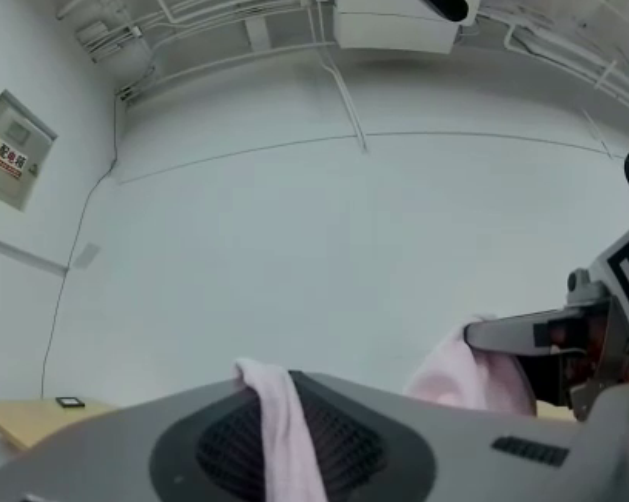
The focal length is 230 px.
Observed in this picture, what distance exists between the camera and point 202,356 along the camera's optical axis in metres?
0.875

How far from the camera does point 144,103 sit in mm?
1445

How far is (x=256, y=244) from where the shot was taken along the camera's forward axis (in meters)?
1.050

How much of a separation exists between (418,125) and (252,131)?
1.013 metres

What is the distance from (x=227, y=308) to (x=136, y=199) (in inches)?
37.65

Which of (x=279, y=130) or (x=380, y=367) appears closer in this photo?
(x=380, y=367)

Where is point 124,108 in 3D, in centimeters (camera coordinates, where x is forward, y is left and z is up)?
(137.3, 152.9, 122.3)

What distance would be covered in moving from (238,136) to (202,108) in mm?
497

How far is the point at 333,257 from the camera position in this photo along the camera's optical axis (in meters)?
1.020

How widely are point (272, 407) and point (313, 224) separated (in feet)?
3.307

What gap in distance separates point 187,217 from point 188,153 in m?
0.492

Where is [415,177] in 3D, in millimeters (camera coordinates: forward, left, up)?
(1160, -528, 378)

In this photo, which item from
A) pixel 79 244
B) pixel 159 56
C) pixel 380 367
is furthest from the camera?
pixel 159 56

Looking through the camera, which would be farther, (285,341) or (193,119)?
(193,119)

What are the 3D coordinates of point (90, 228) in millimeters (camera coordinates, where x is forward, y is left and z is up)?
(1029, 1350, 152)

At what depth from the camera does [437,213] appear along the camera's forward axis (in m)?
1.087

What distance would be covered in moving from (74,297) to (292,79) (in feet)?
6.859

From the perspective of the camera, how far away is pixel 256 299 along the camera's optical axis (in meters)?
0.961

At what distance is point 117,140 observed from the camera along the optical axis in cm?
132.7

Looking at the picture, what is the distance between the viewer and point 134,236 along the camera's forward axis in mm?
1087

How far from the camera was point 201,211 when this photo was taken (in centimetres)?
112.3

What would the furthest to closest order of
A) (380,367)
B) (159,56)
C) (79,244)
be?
(159,56) → (79,244) → (380,367)
